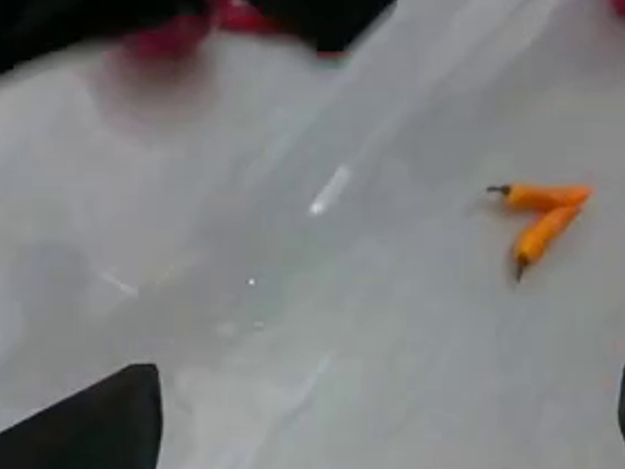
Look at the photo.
Estimate the distance from the camera to the surface at [425, 126]. In cm, please. Reply in plain English.
Answer: The depth at the surface at [425, 126] is 41.9 cm.
Estimate the distance from the camera to the surface at [1, 106]. In cm, please. Reply in plain English.
Answer: The depth at the surface at [1, 106] is 36.4 cm.
Estimate the distance from the camera to the surface at [478, 378]. In cm, please. Reply in plain English.
Answer: The depth at the surface at [478, 378] is 35.6 cm.
Estimate the distance from the camera to the surface at [143, 190]. In cm, please. Reply in plain English.
Answer: The depth at the surface at [143, 190] is 36.1 cm.
